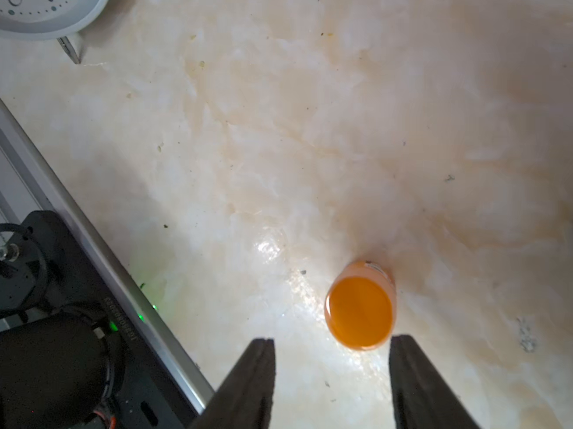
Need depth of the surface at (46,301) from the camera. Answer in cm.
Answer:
23 centimeters, roughly.
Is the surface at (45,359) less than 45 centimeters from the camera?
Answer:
yes
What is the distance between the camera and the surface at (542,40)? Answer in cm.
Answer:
13 centimeters from the camera.
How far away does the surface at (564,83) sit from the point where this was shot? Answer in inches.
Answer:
About 5 inches.
